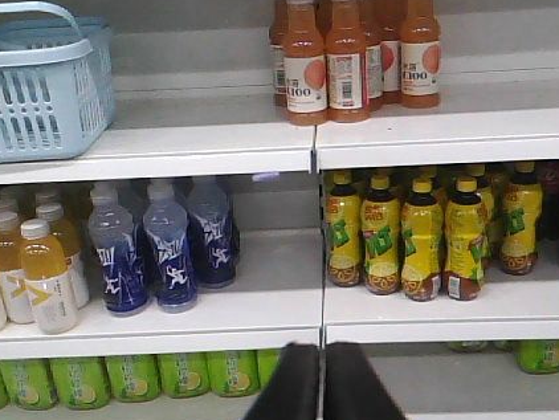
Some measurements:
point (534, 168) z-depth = 1.075m
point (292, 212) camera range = 1.350m
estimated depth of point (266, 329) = 1.050m
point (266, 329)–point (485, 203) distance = 0.403m
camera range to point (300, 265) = 1.232m
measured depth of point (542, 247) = 1.186m
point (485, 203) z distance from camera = 1.026m
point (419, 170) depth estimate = 1.039m
